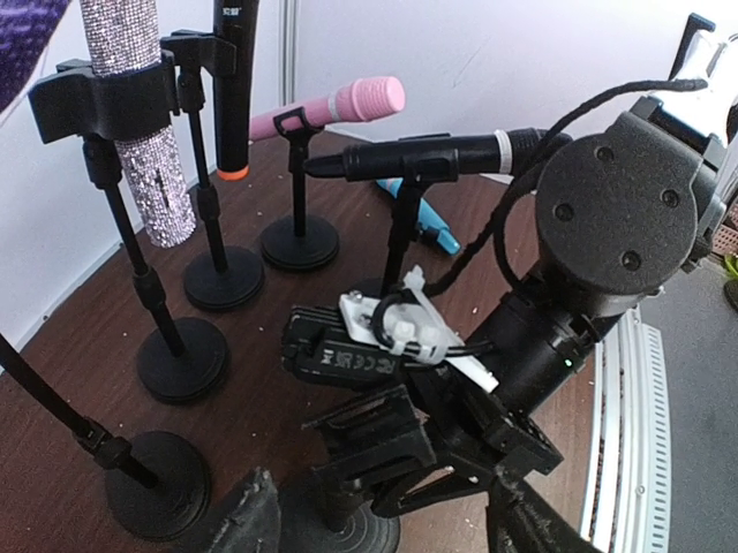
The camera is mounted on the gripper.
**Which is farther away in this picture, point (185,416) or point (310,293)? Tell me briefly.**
My answer is point (310,293).

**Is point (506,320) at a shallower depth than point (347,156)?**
yes

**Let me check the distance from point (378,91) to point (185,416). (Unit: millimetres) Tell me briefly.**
It's about 376 mm.

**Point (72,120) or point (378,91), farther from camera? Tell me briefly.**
Point (378,91), it's more distant.

